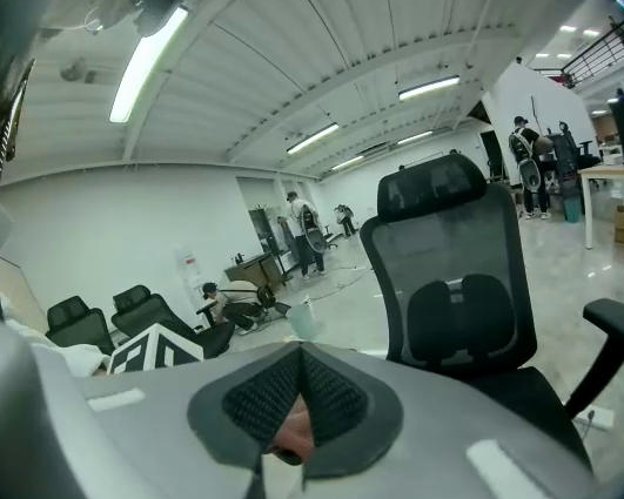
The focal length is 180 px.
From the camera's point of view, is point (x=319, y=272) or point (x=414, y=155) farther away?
Point (x=414, y=155).

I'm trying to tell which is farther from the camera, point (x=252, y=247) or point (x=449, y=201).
Point (x=252, y=247).

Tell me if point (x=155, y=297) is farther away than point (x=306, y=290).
No.

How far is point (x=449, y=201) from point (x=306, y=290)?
2.55 m.

